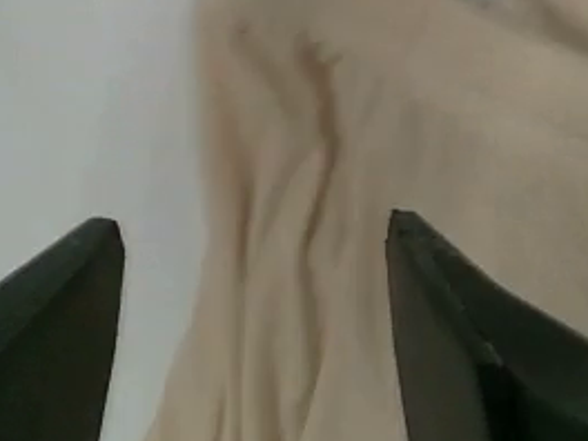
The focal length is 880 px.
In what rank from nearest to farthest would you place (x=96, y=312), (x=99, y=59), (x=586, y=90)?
(x=96, y=312) < (x=586, y=90) < (x=99, y=59)

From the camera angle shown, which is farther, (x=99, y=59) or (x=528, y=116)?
(x=99, y=59)

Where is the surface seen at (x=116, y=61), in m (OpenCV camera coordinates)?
(-0.078, -0.070, 0.381)

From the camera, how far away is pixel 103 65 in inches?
15.16

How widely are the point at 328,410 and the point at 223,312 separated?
0.198 feet

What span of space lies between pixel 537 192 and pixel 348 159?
7.2 cm

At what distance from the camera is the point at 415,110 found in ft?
1.038

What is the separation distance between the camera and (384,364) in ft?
1.150

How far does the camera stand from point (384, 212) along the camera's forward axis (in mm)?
334

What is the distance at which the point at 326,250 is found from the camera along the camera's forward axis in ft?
1.152

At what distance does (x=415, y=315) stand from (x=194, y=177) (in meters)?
0.271

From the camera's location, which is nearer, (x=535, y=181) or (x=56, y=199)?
(x=535, y=181)

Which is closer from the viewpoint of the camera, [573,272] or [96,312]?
[96,312]

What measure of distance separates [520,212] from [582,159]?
0.029 meters

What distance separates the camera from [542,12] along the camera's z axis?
284 mm

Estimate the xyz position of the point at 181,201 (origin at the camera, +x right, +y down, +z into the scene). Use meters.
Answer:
(-0.049, -0.009, 0.383)

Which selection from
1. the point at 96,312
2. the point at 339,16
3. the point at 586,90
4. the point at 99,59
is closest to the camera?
the point at 96,312

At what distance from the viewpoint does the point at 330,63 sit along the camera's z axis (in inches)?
12.93

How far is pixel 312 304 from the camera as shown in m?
0.361

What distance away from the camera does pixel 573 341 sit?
3.65 inches

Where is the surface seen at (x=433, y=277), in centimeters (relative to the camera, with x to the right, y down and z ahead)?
(1.7, 0.7, 11.1)

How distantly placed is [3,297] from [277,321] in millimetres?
270

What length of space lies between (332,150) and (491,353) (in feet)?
0.831
